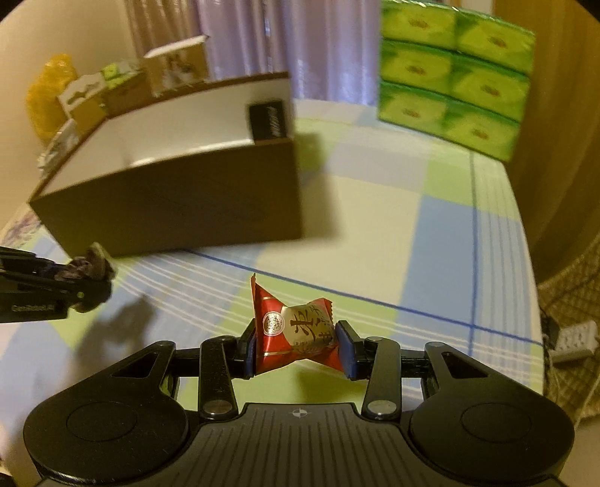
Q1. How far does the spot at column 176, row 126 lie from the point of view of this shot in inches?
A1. 16.2 inches

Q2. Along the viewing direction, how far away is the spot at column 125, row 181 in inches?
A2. 8.6 inches

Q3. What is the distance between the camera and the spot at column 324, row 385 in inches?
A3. 8.0 inches

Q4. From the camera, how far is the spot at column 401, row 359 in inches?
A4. 3.1 inches

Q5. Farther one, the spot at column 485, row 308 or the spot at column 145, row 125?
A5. the spot at column 145, row 125

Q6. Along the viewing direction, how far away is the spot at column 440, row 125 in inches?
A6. 16.0 inches

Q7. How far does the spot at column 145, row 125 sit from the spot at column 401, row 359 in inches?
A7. 20.3 inches

